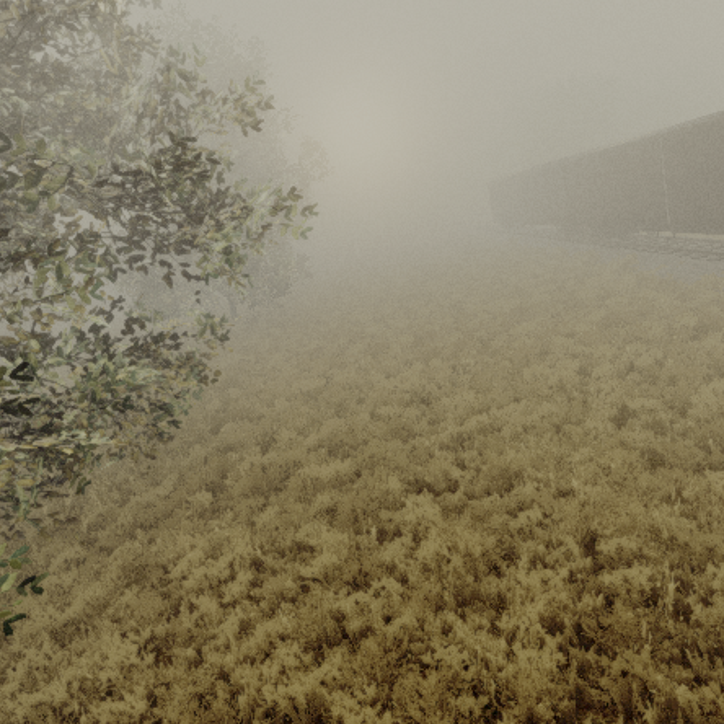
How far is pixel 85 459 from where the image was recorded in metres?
8.50

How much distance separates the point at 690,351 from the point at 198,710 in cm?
1130

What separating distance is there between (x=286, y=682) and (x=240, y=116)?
7.46 m

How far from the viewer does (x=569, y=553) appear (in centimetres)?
666

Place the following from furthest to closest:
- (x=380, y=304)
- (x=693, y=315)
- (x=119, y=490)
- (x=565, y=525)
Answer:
(x=380, y=304) > (x=693, y=315) > (x=119, y=490) > (x=565, y=525)

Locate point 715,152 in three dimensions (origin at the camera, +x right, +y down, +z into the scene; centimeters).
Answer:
(1132, -673, 1579)

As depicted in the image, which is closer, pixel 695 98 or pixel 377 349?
pixel 377 349

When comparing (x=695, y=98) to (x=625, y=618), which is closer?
(x=625, y=618)

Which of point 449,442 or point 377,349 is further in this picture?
point 377,349

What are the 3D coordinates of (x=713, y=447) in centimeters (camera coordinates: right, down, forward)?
(550, 131, 807)

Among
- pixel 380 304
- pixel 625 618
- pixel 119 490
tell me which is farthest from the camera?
pixel 380 304

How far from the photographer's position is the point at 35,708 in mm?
6104

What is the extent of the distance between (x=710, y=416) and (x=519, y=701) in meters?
6.33

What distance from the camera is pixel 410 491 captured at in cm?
920

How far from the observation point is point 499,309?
765 inches

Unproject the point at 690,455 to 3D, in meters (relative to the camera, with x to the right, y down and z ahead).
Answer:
(4.90, 1.37, 7.71)

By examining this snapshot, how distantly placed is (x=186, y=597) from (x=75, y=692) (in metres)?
1.58

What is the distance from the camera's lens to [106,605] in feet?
25.7

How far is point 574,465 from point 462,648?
3.85m

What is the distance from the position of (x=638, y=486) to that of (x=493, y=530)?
2.09 m
